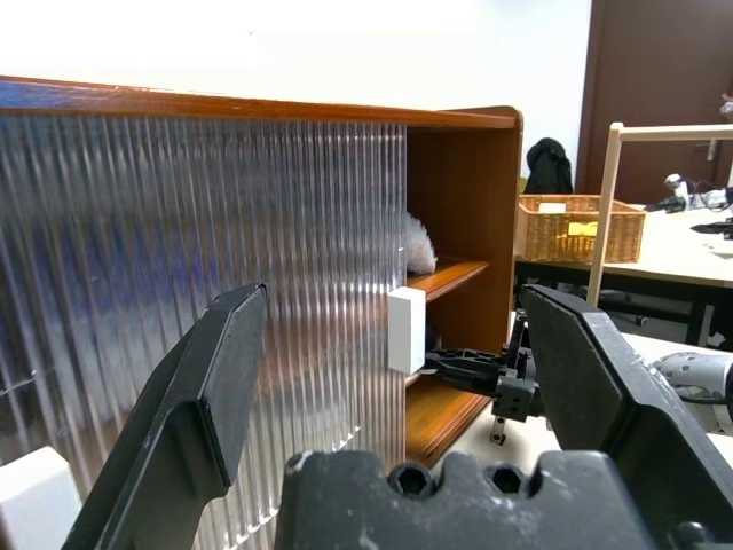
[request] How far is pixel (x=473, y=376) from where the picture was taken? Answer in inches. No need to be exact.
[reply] 18 in
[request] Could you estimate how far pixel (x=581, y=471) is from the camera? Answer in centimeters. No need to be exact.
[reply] 6 cm
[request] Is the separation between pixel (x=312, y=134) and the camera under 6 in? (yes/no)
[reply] no
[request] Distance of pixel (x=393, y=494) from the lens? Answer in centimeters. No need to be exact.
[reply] 6 cm
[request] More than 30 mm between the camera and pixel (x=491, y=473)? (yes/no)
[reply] yes
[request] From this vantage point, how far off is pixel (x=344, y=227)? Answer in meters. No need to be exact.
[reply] 0.29 m
